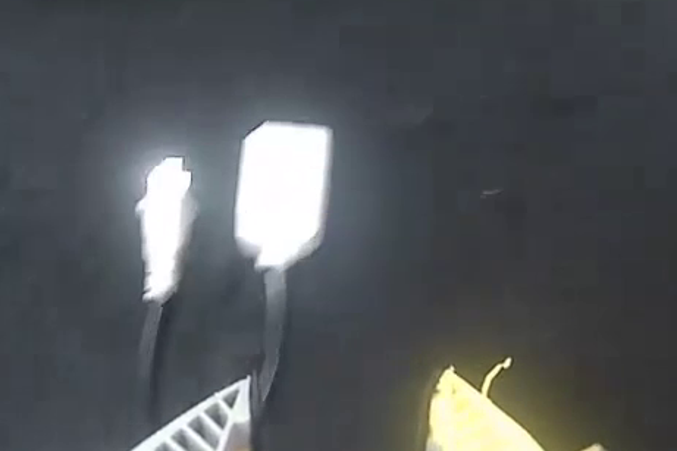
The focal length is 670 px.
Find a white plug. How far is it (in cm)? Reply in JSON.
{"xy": [165, 222], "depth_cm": 28.3}
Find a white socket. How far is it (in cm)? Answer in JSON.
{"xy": [284, 194], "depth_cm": 28.8}
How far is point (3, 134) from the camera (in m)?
0.311
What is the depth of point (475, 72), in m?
0.327
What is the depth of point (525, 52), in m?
0.333
